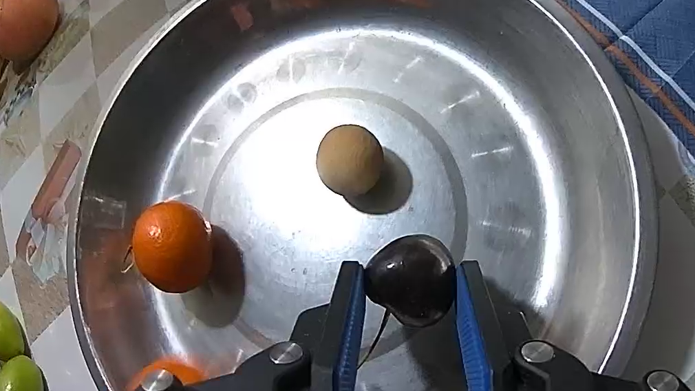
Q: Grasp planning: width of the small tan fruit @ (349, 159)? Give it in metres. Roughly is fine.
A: Close to 0.03 m.
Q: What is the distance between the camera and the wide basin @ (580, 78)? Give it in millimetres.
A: 135 mm or so.
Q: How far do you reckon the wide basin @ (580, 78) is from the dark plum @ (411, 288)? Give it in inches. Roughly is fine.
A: It comes to 4 in.
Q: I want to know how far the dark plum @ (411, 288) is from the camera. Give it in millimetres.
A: Depth: 117 mm.
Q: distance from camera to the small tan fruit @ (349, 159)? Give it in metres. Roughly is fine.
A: 0.15 m.
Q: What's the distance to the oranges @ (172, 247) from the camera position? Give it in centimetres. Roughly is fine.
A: Around 14 cm.
